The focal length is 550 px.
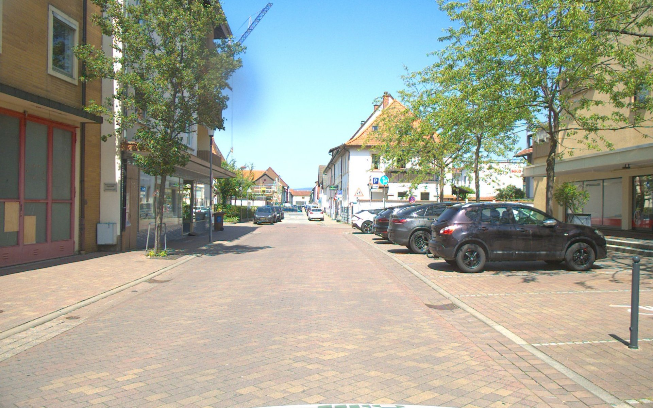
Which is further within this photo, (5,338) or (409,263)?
(409,263)

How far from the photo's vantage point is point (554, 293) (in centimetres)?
976

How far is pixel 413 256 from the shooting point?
16.9 metres

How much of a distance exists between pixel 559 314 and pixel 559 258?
582 centimetres

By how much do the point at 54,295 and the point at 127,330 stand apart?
334 cm

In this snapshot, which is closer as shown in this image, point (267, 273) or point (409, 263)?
point (267, 273)

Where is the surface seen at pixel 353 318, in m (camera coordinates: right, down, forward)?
(0.31, 1.56, 7.64)

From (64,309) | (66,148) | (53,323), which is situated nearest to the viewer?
(53,323)

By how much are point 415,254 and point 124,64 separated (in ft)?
33.8

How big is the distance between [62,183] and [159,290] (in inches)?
250

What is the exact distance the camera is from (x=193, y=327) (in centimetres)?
690

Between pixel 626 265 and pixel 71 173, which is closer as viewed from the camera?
pixel 626 265

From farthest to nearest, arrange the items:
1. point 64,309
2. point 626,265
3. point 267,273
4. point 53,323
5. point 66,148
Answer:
point 66,148 > point 626,265 > point 267,273 > point 64,309 > point 53,323

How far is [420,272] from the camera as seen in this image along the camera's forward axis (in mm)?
13009

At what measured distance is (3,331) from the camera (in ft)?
21.8

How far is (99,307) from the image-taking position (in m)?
8.70

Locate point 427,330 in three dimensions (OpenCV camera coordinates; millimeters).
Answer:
(1221, 1588, 7037)

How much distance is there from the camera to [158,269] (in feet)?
44.3

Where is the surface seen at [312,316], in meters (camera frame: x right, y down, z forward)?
(-0.27, 1.53, 7.58)

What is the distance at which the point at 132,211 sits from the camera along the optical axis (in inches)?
716

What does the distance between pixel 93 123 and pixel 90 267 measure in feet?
14.9

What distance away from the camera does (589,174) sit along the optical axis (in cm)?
2680

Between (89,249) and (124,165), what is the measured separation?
8.89ft
